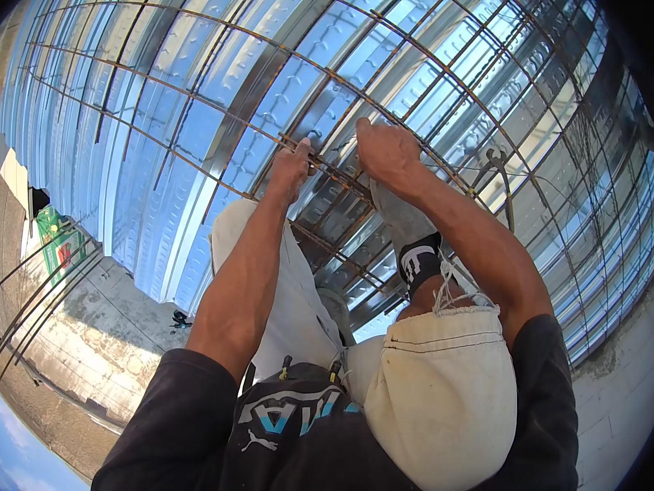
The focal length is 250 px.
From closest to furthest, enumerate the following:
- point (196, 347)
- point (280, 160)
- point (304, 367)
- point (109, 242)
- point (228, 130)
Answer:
point (196, 347), point (304, 367), point (280, 160), point (228, 130), point (109, 242)

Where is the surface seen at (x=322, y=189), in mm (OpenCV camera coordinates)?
(-9, -122, 538)

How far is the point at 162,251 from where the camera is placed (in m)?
0.627

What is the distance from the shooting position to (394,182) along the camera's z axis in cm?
31.5

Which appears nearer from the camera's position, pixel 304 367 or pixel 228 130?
pixel 304 367

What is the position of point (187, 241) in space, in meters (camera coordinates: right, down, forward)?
(-0.394, -0.015, 0.632)

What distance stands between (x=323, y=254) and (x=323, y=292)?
0.118 meters

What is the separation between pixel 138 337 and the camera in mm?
3976

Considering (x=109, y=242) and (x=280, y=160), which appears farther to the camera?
(x=109, y=242)

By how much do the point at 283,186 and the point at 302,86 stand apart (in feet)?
0.773

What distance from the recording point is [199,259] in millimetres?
693

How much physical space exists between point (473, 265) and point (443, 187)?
0.103 m

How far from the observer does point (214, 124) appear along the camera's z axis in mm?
434

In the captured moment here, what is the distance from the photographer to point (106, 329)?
12.116ft

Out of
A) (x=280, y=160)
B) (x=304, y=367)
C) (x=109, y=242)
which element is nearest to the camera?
(x=304, y=367)

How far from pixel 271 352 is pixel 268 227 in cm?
20.8

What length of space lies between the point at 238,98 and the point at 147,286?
70.8cm

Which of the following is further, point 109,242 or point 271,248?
point 109,242

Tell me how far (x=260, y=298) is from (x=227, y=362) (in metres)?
0.098

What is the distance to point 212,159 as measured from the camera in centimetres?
49.3

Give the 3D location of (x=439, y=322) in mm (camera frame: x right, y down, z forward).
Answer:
(72, 47, 142)

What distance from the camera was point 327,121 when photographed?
46.9 centimetres

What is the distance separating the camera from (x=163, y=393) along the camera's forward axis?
0.159m
